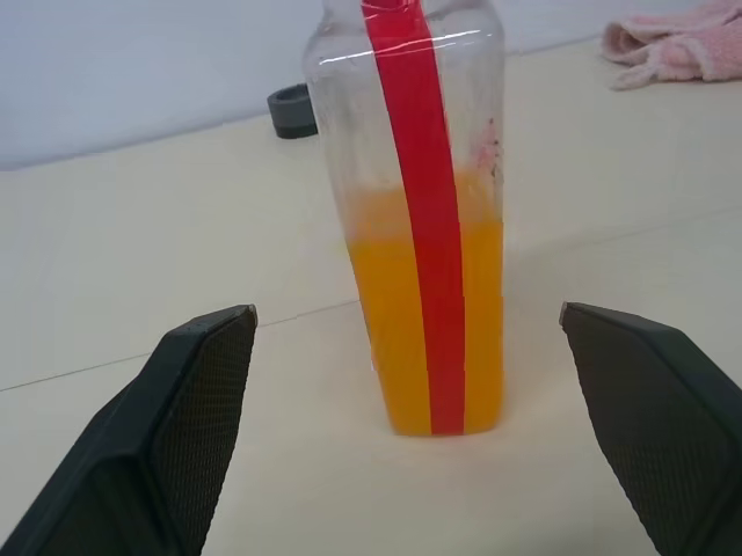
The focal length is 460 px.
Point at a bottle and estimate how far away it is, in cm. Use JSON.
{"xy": [406, 74], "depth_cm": 9.6}
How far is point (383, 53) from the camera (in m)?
0.095
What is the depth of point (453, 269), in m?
0.120
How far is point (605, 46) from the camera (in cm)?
45.8
